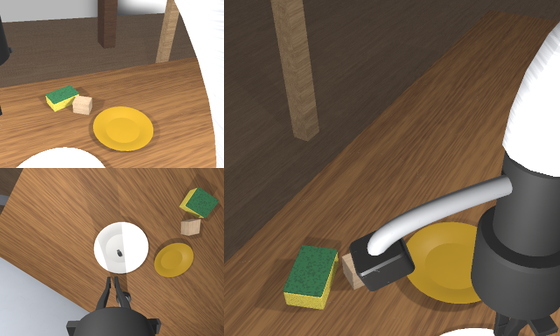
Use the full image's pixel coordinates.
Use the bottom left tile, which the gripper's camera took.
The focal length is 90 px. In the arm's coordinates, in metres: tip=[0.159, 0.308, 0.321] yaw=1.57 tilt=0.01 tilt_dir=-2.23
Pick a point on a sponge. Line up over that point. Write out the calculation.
Sponge: at (198, 203)
Spot straight below the gripper: (112, 242)
Offset right in the image: about 0.331 m
Offset up in the image: about 0.154 m
Image right, in the arm's axes = (cos(yaw), sin(yaw)) = (cos(1.57), sin(1.57)) = (0.001, 1.000)
Image up, in the arm's axes = (-sin(yaw), cos(yaw)) = (-1.000, 0.001)
Move = offset right * image right + offset up * image up = 0.331 * (0.001, 1.000) + 0.154 * (-1.000, 0.001) = (-0.154, 0.331) m
Target = tip + move = (0.159, 0.308) + (-0.154, 0.331) = (0.005, 0.639) m
Length of the move = sqrt((-0.154)^2 + 0.331^2) = 0.365 m
Already lined up (within 0.02 m)? 0.365 >= 0.02, so no
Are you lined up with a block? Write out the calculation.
Block: at (190, 227)
Spot straight below the gripper: (112, 242)
Offset right in the image: about 0.320 m
Offset up in the image: about 0.068 m
Image right, in the arm's axes = (cos(yaw), sin(yaw)) = (cos(1.57), sin(1.57)) = (0.001, 1.000)
Image up, in the arm's axes = (-sin(yaw), cos(yaw)) = (-1.000, 0.001)
Move = offset right * image right + offset up * image up = 0.320 * (0.001, 1.000) + 0.068 * (-1.000, 0.001) = (-0.068, 0.320) m
Target = tip + move = (0.159, 0.308) + (-0.068, 0.320) = (0.091, 0.628) m
Length of the move = sqrt((-0.068)^2 + 0.320^2) = 0.327 m
Lined up (within 0.02 m)? 0.327 >= 0.02, so no
